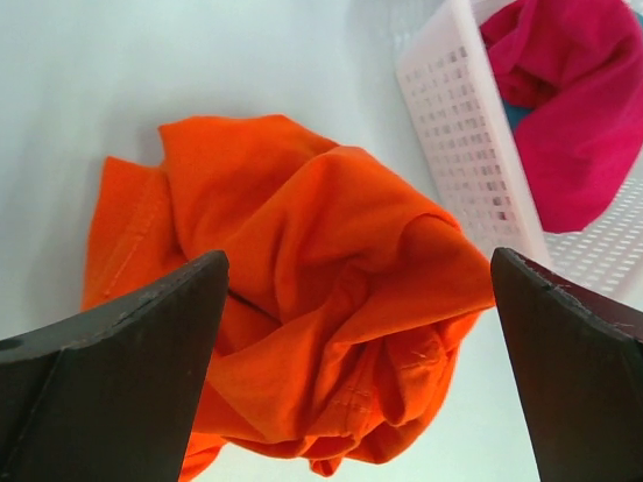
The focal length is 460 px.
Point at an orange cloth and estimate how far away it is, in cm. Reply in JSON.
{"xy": [361, 286], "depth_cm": 18.7}
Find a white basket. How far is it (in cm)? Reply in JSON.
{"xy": [617, 257], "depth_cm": 35.2}
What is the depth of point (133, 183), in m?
0.20
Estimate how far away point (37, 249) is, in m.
0.21
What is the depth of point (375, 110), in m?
0.33
